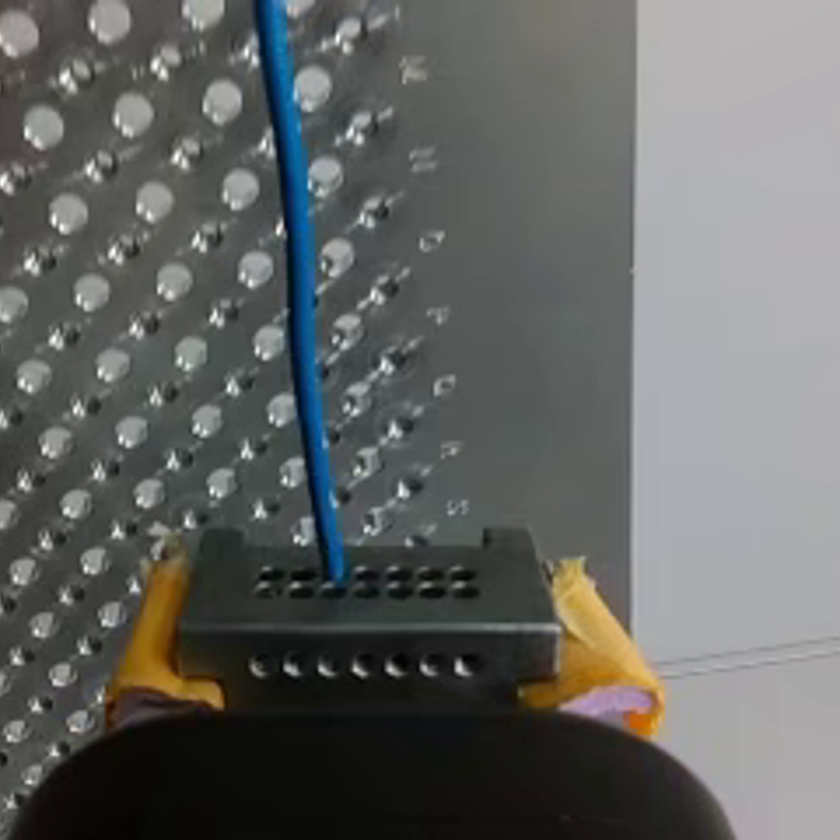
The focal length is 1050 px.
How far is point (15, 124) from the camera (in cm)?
23.4
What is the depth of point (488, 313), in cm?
26.4
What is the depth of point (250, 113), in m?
0.235
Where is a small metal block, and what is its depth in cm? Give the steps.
Position in the image: (432, 631)
Endpoints: (183, 617), (554, 617)
Span in pixels = 554 - 183 = 371 px
True span: about 4.3 cm
Depth = focal length * true span / span in pixels = 1050 * 4.3 / 371 = 12.2 cm
